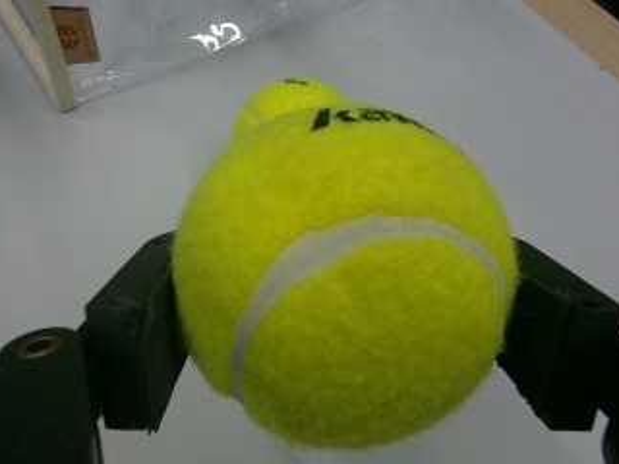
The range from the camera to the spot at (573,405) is 7.3 cm.
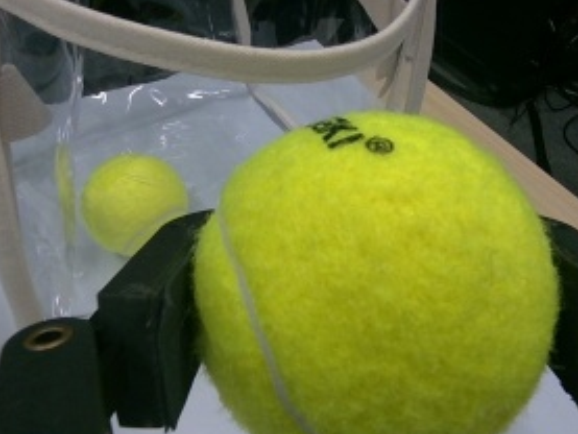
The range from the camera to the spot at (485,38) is 145.1 cm.
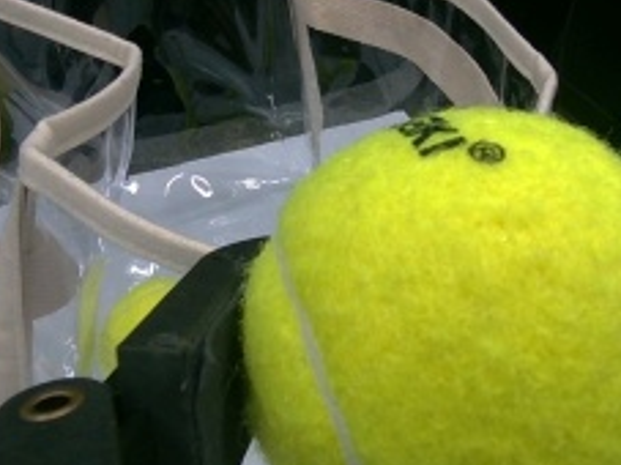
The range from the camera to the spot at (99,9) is 35.8 cm.
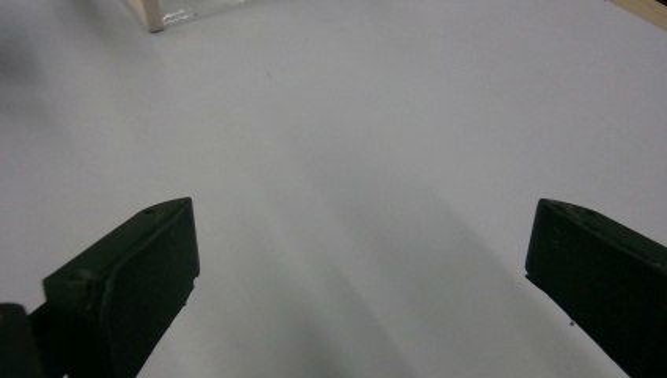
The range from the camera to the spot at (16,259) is 15.1 cm.
